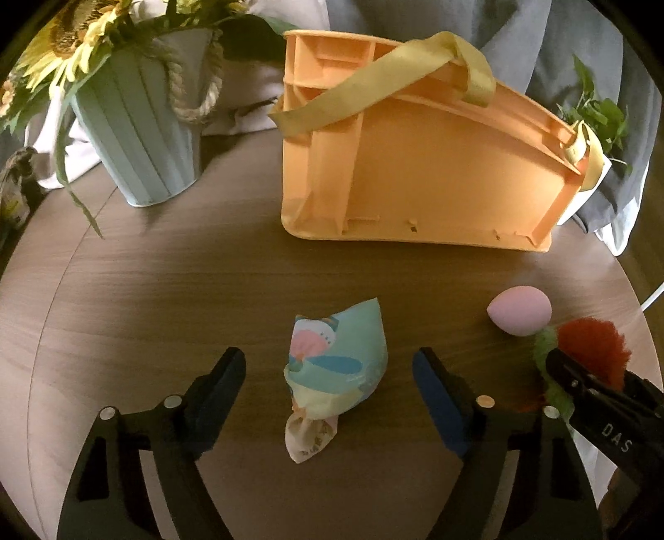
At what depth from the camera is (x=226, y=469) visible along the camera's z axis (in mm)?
94

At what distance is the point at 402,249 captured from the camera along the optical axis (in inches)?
7.54

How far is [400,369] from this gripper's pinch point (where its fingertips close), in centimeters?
4.4

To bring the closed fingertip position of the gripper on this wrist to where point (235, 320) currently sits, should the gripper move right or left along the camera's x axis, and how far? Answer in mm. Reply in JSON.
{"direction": "left", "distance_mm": 56}

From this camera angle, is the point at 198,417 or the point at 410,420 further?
the point at 410,420

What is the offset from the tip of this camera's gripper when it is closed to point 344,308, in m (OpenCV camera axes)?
(0.009, -0.019, 0.025)

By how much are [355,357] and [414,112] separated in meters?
0.125

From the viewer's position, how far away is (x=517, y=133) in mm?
109

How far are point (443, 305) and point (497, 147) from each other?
0.117 metres

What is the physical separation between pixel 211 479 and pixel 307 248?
0.161 metres

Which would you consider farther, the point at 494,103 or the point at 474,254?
the point at 474,254

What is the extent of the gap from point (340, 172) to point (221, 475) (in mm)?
178

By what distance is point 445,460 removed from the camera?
105mm

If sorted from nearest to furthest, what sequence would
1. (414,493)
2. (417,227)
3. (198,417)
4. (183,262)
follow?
(198,417) < (414,493) < (183,262) < (417,227)

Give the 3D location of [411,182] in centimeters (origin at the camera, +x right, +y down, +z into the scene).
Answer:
(5.4, -6.6, 15.4)

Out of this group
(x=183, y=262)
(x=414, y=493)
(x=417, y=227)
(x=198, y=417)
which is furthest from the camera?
(x=417, y=227)

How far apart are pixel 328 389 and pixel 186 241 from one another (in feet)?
0.517

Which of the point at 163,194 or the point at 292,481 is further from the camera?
the point at 163,194

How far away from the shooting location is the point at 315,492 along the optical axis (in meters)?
0.093

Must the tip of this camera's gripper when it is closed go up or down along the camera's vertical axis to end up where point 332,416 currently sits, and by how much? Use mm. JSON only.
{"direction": "down", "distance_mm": 26}

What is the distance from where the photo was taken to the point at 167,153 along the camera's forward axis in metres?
0.170

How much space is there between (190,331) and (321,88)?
14.9 cm

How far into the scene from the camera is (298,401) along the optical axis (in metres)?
0.100

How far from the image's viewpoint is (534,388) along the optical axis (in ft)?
0.427

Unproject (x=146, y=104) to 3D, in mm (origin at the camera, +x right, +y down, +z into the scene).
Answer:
(-135, -131, 117)

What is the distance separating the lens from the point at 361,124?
0.109 m

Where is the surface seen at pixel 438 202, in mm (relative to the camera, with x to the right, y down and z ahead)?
(81, -58, 171)
